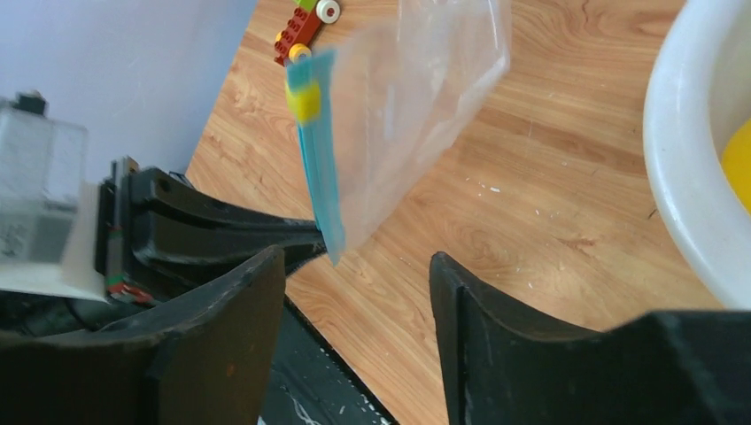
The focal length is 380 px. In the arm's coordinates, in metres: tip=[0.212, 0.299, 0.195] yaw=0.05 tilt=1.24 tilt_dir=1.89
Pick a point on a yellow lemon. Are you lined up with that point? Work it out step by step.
Yellow lemon: at (736, 155)
Where the gripper would land if it went straight down: (512, 283)
Offset right in the picture ≈ 0.128 m
Offset up in the picture ≈ 0.046 m
Picture right, in the arm's axes = (cos(yaw), sin(yaw)) = (cos(0.05), sin(0.05)) = (0.999, 0.050)
Picture up, in the arm's axes = (-sin(yaw), cos(yaw)) = (-0.050, 0.999)
Move = offset right × picture right + offset up × picture up = 0.128 × (0.999, 0.050) + 0.046 × (-0.050, 0.999) = (0.126, 0.052) m
Goal = tip + move = (0.212, 0.299) + (0.126, 0.052) = (0.338, 0.351) m
Length of the move = √(0.126² + 0.052²) = 0.136 m
Lined up (within 0.02 m)? 0.136 ≥ 0.02, so no
